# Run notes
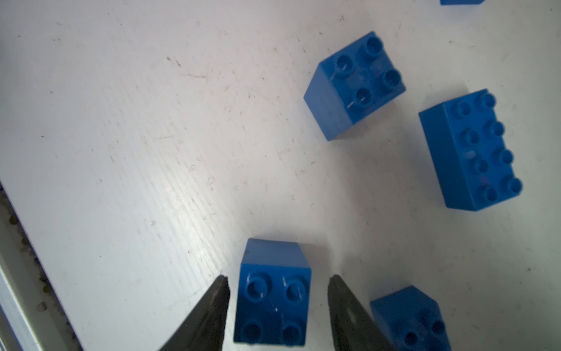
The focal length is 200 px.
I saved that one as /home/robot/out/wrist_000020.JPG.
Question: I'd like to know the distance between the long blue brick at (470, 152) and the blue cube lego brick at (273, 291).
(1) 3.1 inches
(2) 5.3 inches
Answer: 2

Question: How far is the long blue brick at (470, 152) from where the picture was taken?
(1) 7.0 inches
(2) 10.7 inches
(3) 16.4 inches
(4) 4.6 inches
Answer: 4

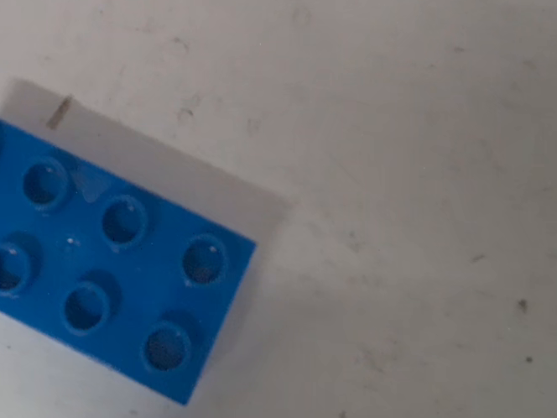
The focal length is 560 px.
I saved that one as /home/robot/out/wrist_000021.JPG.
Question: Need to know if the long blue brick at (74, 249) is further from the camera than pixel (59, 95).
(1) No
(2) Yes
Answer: 1

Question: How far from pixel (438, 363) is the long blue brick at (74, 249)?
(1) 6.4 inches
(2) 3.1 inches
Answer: 2

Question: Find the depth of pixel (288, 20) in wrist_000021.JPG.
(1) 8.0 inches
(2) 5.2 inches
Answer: 2

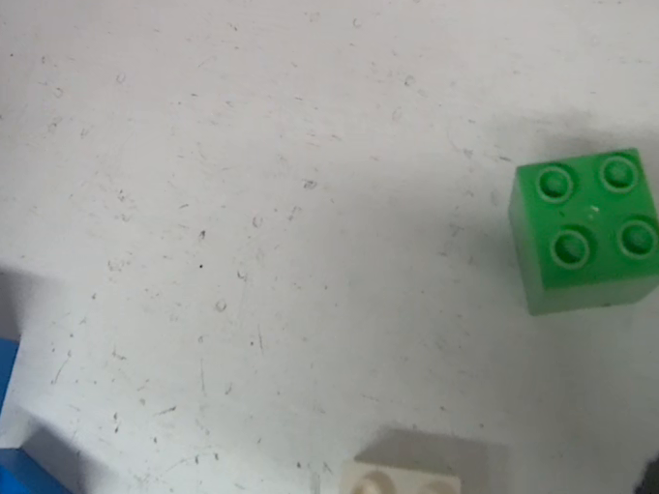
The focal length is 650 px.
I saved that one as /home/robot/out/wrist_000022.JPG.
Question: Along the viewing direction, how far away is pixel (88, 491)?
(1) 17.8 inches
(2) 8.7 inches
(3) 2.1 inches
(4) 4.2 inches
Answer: 2

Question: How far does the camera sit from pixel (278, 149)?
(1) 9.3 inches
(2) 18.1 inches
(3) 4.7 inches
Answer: 1

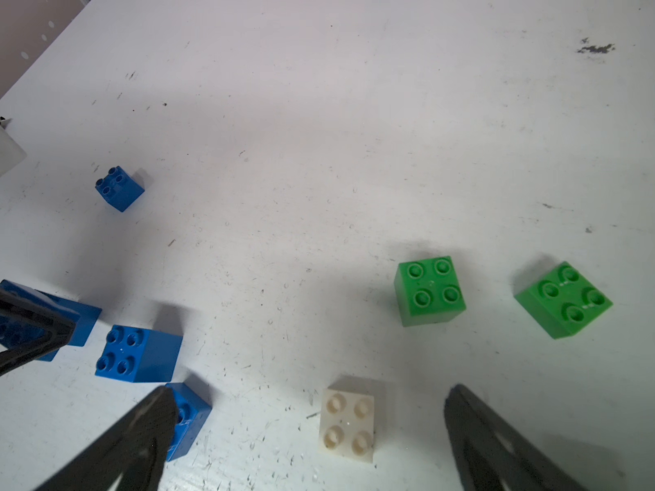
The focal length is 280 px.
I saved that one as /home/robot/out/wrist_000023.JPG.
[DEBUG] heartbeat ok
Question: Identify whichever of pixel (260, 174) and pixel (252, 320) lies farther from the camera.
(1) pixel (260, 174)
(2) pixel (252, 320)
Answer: 1

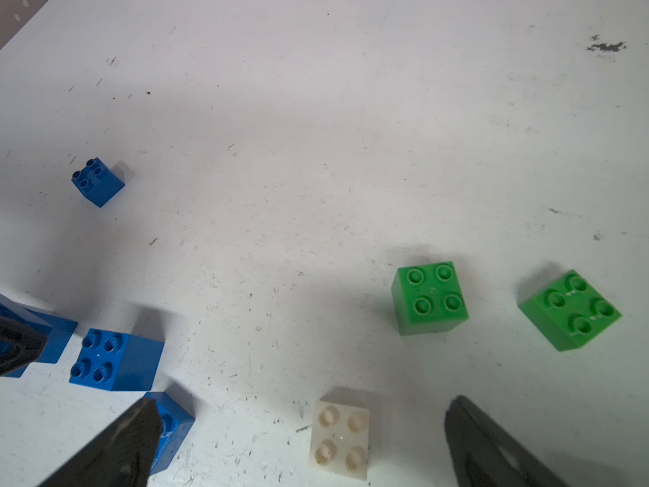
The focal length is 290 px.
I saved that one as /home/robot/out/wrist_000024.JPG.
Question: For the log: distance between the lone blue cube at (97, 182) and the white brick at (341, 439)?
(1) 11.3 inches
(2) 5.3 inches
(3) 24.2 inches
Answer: 1

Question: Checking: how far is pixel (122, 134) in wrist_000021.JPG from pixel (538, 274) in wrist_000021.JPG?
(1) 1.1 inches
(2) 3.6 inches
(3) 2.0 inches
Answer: 2

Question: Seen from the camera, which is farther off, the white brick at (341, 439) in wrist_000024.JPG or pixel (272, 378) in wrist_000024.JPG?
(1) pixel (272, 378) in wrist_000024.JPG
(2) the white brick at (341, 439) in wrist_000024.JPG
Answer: 1

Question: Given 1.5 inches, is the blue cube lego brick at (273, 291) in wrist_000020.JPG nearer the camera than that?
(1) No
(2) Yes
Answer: 1

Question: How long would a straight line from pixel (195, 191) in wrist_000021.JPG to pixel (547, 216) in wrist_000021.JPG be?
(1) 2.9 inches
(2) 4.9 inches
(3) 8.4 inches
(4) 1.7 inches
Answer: 1

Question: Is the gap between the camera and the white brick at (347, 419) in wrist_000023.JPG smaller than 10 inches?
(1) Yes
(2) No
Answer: 1

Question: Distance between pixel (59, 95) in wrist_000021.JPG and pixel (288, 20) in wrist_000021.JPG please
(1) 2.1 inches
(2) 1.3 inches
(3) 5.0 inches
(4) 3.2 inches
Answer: 1

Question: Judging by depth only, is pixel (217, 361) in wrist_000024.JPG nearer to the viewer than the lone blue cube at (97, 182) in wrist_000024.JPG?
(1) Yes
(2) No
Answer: 1

